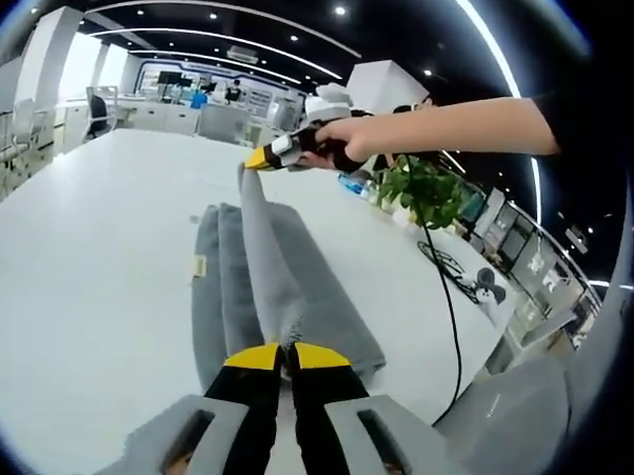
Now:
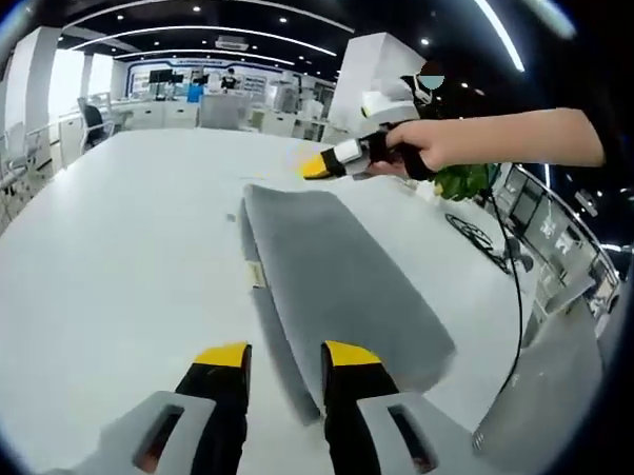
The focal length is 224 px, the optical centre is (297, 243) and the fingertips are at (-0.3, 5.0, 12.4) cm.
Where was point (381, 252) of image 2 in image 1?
[327, 266]
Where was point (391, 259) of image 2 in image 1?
[335, 273]
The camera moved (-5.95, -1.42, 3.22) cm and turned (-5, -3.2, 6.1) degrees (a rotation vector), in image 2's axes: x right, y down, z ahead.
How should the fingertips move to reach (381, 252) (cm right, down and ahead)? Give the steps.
Same point in image 1: (327, 266)
Lens distortion: too large to triangulate
Depth ≈ 32.6 cm
Right of the camera ≈ 13.0 cm
Down from the camera ≈ 1.4 cm
From the fingertips = (right, down, depth) - fingertips = (13.0, 1.4, 32.6) - (-0.3, 5.0, 12.4) = (13.3, -3.6, 20.2) cm
Between the fingers? no
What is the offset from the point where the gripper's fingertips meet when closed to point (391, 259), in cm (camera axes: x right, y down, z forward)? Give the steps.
Same point in image 1: (335, 273)
Lens distortion: too large to triangulate
Depth ≈ 31.4 cm
Right of the camera ≈ 14.1 cm
Down from the camera ≈ 2.5 cm
From the fingertips = (right, down, depth) - fingertips = (14.1, 2.5, 31.4) - (-0.3, 5.0, 12.4) = (14.4, -2.5, 19.0) cm
Between the fingers? no
